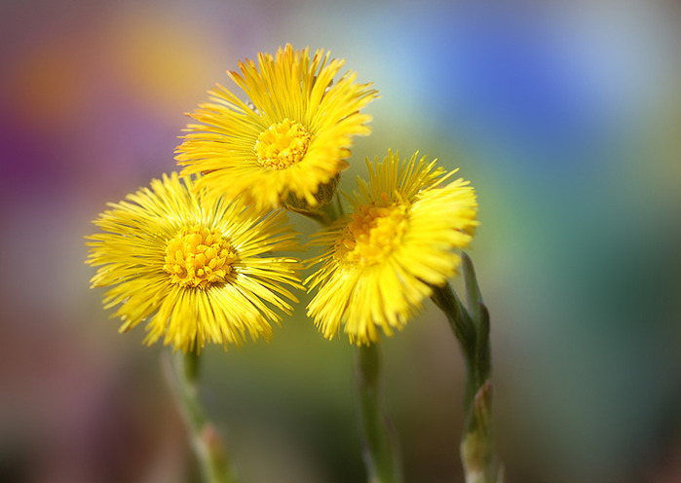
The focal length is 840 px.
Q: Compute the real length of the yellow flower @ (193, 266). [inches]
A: approximately 1.1 in
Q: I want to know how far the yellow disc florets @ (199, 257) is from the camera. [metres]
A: approximately 0.106 m
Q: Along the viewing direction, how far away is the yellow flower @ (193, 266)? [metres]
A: approximately 0.105 m
